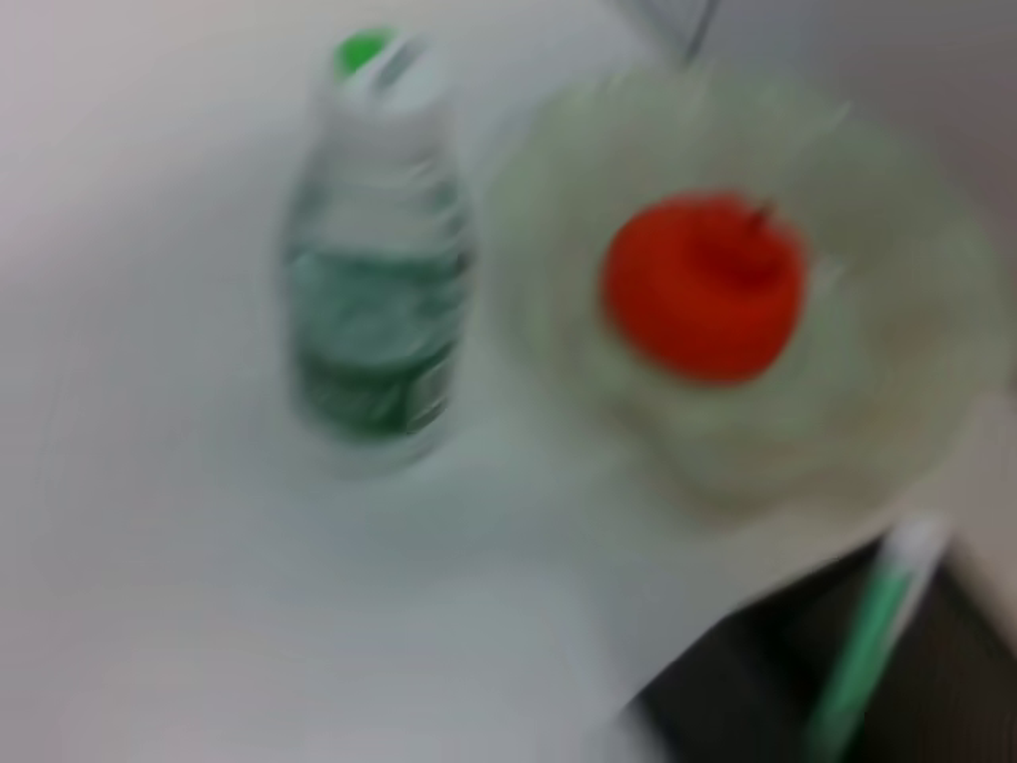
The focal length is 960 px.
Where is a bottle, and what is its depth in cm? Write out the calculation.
Pixel: (378, 242)
Edge pixels: (286, 237), (470, 257)
Apparent size = sqrt((470 - 286)^2 + (257 - 237)^2) = 185 px
True size ≈ 5.4 cm
Distance = focal length * true size / apparent size = 960 * 5.4 / 185 = 28.0 cm
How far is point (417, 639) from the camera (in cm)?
33.8
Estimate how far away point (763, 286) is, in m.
0.38
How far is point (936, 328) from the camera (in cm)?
40.3
